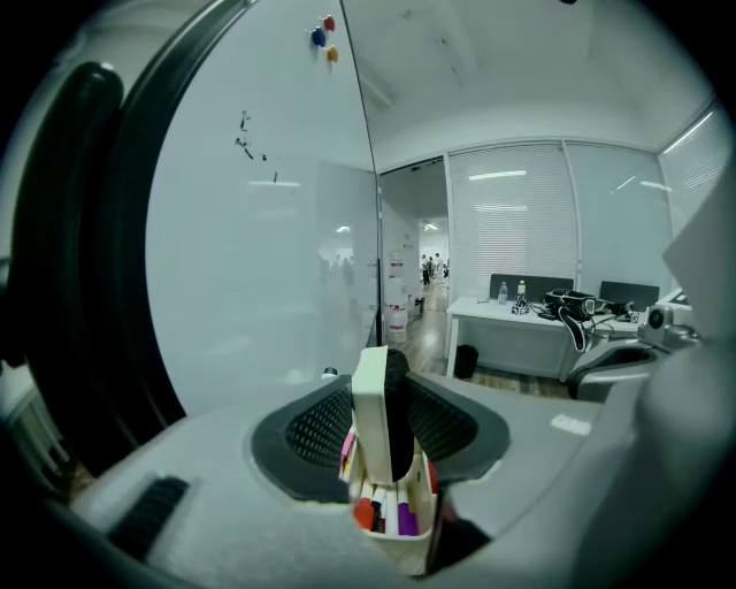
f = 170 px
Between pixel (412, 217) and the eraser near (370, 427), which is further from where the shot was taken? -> pixel (412, 217)
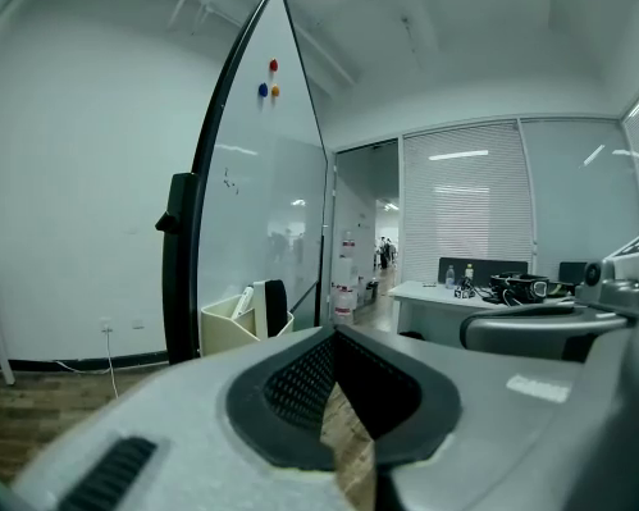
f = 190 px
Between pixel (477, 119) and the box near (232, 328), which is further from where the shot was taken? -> pixel (477, 119)
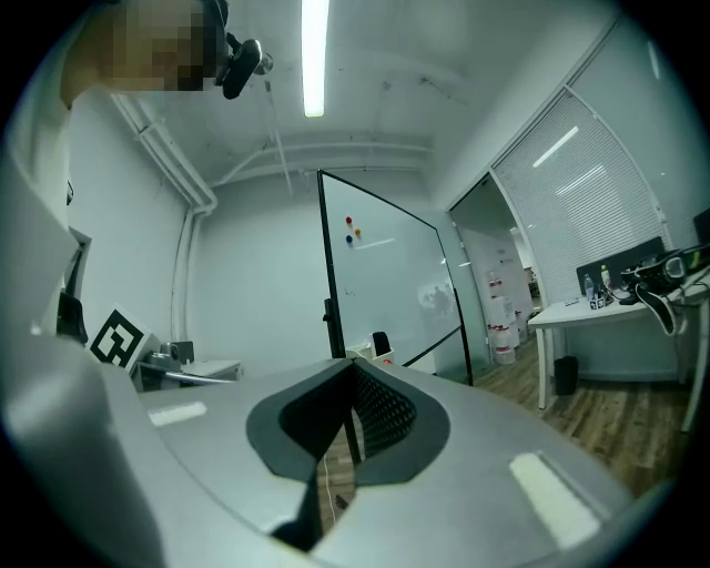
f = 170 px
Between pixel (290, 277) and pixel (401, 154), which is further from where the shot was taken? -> pixel (401, 154)
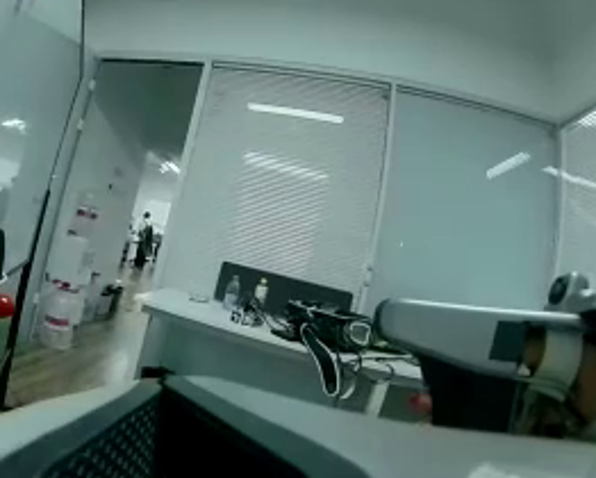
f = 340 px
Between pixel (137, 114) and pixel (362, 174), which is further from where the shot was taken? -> pixel (137, 114)
